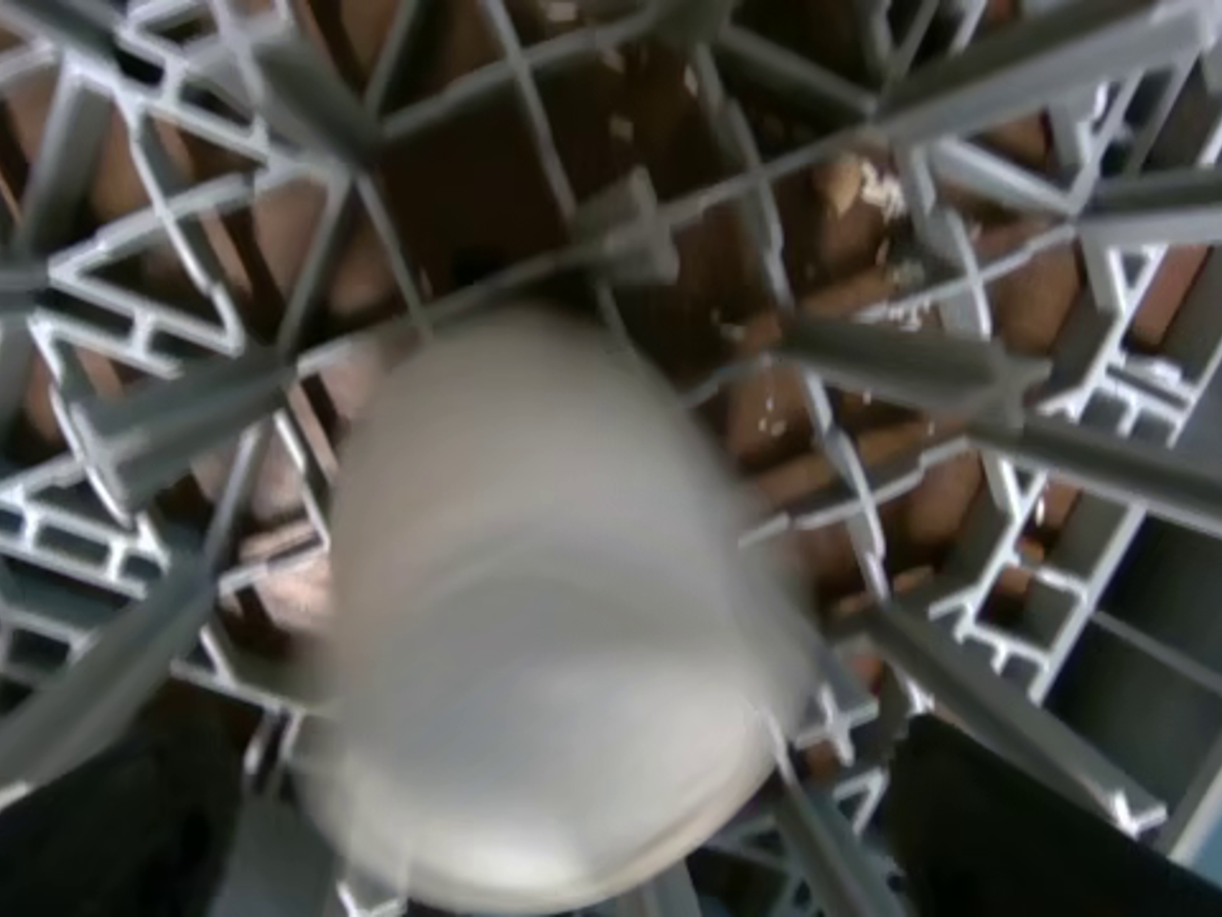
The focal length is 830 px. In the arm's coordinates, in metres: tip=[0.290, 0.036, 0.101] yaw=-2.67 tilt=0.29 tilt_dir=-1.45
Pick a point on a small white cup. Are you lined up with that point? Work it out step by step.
Small white cup: at (546, 612)
Going straight down, the gripper lands at: (547, 718)
Gap right in the image ≈ 0.000 m
Gap up in the image ≈ 0.013 m
Image right, in the arm's axes = (cos(yaw), sin(yaw)) = (cos(-2.67), sin(-2.67)) = (-0.891, -0.454)
Image up, in the arm's axes = (-sin(yaw), cos(yaw)) = (0.454, -0.891)
Move = gap right × image right + gap up × image up = 0.000 × (-0.891, -0.454) + 0.013 × (0.454, -0.891) = (0.006, -0.012) m
Goal = tip + move = (0.290, 0.036) + (0.006, -0.012) = (0.296, 0.024) m
Length of the move = √(0.006² + (-0.012)²) = 0.013 m
Lined up (within 0.02 m)? 0.013 < 0.02, so yes
